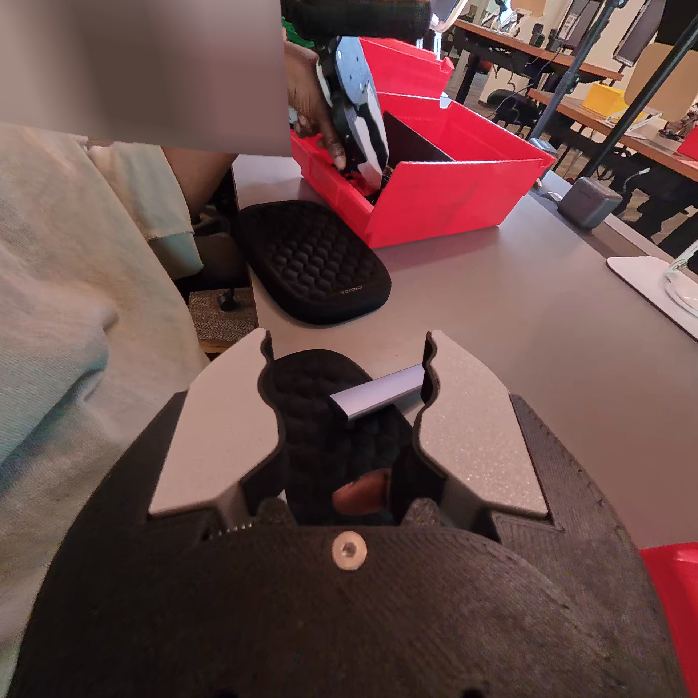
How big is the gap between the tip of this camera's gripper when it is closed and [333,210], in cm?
30.7

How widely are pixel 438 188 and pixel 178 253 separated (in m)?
0.296

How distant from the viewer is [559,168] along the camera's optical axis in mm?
2812

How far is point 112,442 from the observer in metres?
0.168

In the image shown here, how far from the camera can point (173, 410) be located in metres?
0.083

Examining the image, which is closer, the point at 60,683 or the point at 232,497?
the point at 60,683

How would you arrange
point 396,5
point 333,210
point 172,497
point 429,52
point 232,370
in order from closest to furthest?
point 172,497
point 232,370
point 396,5
point 333,210
point 429,52

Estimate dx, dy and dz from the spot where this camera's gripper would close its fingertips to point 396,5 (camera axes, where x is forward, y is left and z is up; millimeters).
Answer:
(86, -38, 263)

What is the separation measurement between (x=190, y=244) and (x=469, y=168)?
31.9 centimetres

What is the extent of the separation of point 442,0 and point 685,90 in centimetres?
129.1

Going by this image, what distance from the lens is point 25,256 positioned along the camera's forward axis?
0.161 metres

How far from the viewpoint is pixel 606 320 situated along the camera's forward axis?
373mm

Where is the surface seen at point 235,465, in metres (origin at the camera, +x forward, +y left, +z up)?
(0.068, 0.026, -0.027)

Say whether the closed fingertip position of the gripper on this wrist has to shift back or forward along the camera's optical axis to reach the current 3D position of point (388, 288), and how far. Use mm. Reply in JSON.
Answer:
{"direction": "forward", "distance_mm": 152}

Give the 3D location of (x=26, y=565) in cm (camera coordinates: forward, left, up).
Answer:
(14.4, 15.9, -10.7)

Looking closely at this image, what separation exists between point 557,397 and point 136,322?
0.367m

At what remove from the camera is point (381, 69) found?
708 millimetres

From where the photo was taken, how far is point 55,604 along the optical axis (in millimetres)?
47

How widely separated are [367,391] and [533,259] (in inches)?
15.16

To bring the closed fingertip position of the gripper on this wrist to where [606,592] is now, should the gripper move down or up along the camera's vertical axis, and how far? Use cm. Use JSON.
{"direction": "down", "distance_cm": 4.8}

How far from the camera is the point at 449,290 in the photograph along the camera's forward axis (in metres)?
0.340

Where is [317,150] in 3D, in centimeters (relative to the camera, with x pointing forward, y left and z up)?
(40.1, 4.3, 27.2)

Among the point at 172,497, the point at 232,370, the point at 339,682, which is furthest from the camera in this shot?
the point at 232,370

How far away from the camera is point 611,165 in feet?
4.989

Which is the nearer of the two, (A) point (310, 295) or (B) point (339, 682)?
(B) point (339, 682)

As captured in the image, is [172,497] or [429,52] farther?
[429,52]

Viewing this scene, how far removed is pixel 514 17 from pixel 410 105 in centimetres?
304.7
